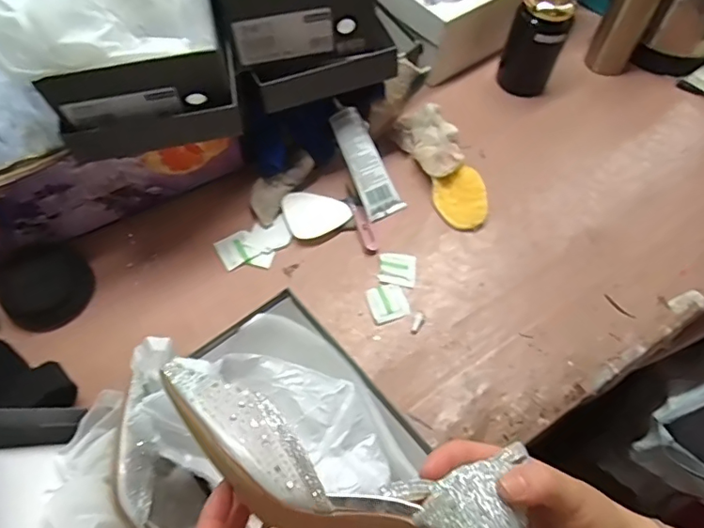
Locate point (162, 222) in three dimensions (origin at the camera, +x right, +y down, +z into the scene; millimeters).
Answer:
(-242, -53, 671)

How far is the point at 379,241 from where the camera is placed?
2.121 feet

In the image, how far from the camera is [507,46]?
2.506 feet

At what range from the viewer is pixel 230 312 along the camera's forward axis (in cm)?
59.3

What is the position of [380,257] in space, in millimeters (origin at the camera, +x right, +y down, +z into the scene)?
(34, -7, 632)

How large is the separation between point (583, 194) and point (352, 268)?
0.335m

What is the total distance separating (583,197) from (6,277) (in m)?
0.707

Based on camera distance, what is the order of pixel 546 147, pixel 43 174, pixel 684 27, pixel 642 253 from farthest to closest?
pixel 684 27 > pixel 546 147 > pixel 642 253 > pixel 43 174

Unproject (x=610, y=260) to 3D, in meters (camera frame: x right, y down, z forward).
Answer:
(0.313, -0.004, 0.638)

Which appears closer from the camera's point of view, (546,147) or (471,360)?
(471,360)

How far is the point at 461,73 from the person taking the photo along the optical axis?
0.789 meters

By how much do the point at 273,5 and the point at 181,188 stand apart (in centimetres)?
24.8

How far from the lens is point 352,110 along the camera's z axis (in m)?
0.653

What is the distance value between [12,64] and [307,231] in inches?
13.21

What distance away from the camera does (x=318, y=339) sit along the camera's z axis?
1.590ft

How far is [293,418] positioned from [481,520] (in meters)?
0.191

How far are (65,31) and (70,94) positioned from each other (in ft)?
0.228

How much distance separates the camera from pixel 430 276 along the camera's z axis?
626 mm

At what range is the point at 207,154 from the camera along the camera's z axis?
63.3 cm

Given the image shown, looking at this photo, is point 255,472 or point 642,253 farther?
point 642,253

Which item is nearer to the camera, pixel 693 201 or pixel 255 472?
pixel 255 472

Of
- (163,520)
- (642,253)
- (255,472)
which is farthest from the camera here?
(642,253)

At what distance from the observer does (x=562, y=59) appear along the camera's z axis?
844 mm
